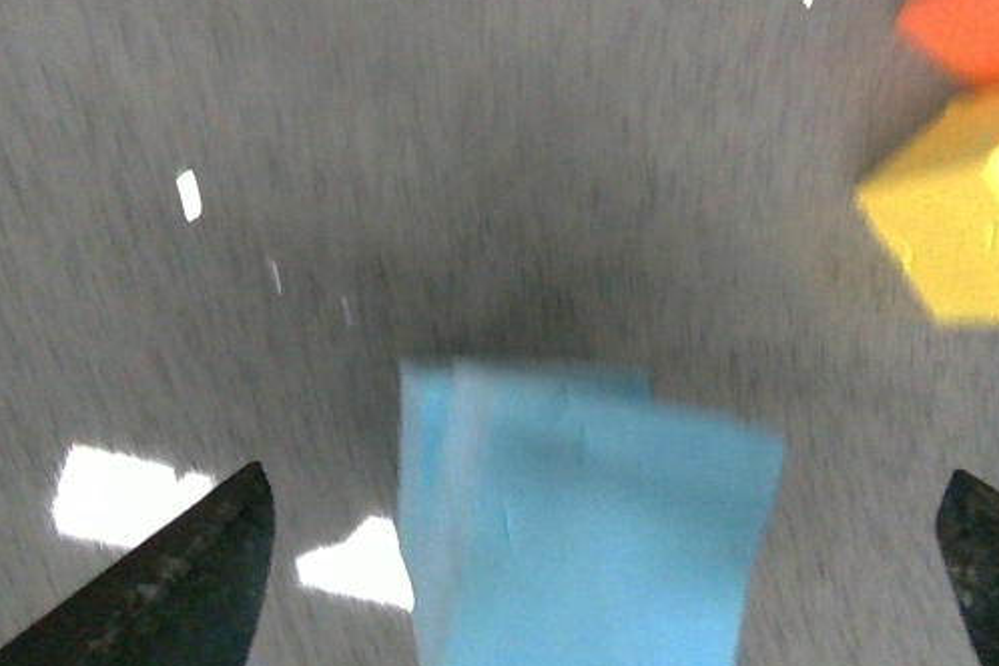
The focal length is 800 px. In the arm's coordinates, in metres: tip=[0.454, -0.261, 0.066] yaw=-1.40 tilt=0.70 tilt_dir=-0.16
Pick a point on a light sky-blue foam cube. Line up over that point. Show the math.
Light sky-blue foam cube: at (590, 530)
Where the gripper would land: (531, 487)
Error right in the picture: about 0.011 m
Error up in the picture: about -0.007 m
Picture right, in the arm's axes = (cos(yaw), sin(yaw)) = (cos(-1.40), sin(-1.40)) = (0.170, -0.985)
Picture up, in the arm's axes = (-sin(yaw), cos(yaw)) = (0.985, 0.170)
Move = error right * picture right + error up * picture up = 0.011 * (0.170, -0.985) + (-0.007) * (0.985, 0.170) = (-0.005, -0.012) m
Goal = tip + move = (0.454, -0.261) + (-0.005, -0.012) = (0.449, -0.273) m
Length of the move = sqrt((-0.005)^2 + (-0.012)^2) = 0.013 m
Lined up before moving (within 0.02 m)? 0.013 < 0.02, so yes
